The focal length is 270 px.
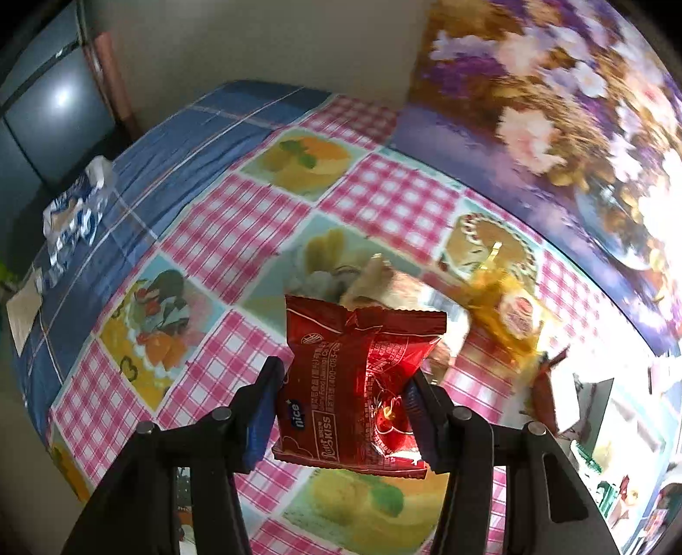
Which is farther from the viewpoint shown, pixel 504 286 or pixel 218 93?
pixel 218 93

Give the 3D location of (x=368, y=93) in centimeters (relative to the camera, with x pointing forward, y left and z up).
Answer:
(36.8, -4.6, 31.0)

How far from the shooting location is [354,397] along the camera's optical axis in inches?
3.48

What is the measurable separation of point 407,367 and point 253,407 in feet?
0.193

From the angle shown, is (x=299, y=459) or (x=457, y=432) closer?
(x=457, y=432)

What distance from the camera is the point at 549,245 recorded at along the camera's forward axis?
0.259 m

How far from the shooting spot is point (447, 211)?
26.7 centimetres

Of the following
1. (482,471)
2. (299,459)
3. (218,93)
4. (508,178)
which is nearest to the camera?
(482,471)

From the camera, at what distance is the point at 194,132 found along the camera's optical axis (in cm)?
34.1

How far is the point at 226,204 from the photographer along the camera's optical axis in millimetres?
262

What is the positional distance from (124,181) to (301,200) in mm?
308

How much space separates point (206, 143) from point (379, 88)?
28.2 cm

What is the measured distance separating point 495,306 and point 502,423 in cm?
10.3

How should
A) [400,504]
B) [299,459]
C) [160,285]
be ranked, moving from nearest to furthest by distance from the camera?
[299,459], [400,504], [160,285]

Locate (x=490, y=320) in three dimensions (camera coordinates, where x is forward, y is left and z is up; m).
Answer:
(0.178, -0.114, -0.031)

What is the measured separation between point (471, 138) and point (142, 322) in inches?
15.54

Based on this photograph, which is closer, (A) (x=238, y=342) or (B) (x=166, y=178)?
(A) (x=238, y=342)

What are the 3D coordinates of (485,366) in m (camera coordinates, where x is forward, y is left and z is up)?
(0.193, -0.122, -0.073)

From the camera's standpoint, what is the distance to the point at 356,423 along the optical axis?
3.41 inches

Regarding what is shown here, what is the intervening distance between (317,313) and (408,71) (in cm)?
40.2

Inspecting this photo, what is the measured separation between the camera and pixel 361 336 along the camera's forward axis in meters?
0.101

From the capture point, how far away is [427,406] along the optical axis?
0.259 feet

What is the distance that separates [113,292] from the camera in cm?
21.0
